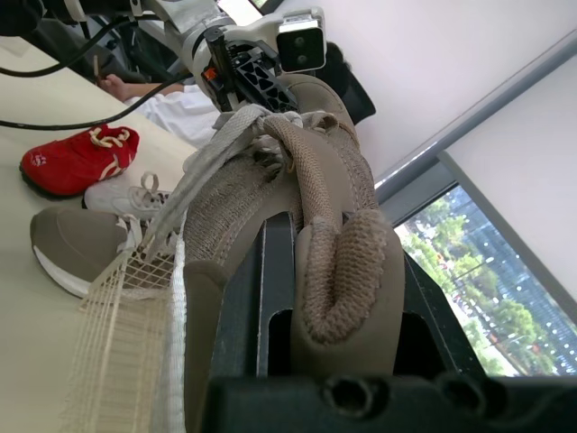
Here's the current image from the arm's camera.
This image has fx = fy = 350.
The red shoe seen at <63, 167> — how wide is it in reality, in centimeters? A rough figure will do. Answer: I'd say 7 cm.
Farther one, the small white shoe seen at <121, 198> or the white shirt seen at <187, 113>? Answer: Probably the white shirt.
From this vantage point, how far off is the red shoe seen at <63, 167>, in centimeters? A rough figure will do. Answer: 42 cm.
